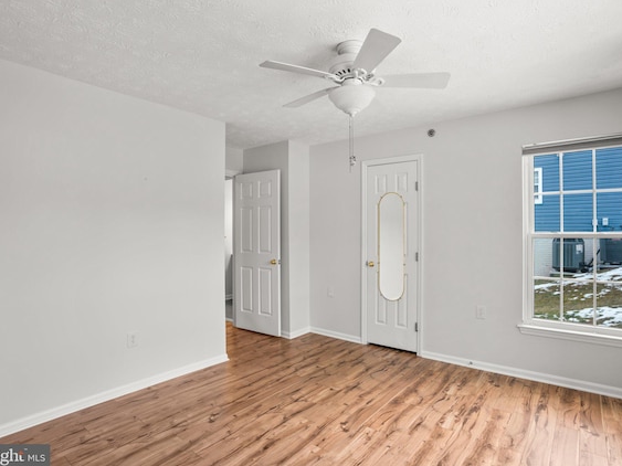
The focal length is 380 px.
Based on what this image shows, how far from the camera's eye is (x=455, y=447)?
230 cm

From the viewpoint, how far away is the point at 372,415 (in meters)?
2.73

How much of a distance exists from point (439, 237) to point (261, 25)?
2665 millimetres

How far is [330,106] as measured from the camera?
337 centimetres

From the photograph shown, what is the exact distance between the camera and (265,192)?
189 inches

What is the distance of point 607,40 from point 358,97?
149 cm

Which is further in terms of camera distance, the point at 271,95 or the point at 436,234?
the point at 436,234

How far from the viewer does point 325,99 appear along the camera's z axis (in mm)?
3200

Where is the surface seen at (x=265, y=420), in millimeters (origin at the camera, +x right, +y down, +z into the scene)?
(-316, 1318, 2678)

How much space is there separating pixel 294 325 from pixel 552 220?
10.1ft

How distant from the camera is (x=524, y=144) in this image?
10.9 feet

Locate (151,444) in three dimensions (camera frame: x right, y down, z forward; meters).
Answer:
(-0.99, 1.32, 2.41)

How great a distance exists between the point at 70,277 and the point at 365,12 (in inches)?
105

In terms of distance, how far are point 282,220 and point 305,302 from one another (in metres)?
1.11

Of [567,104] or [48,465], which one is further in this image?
[567,104]

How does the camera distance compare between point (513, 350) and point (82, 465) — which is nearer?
point (82, 465)

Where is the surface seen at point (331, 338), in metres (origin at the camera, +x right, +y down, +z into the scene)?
(0.26, 1.31, 4.67)

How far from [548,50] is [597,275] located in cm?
191

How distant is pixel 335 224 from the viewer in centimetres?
472

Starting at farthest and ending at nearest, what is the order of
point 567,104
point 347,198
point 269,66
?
point 347,198 → point 567,104 → point 269,66

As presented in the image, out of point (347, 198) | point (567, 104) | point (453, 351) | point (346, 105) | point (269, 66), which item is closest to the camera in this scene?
point (269, 66)

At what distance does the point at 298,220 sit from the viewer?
486 cm

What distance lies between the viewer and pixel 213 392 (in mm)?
3157
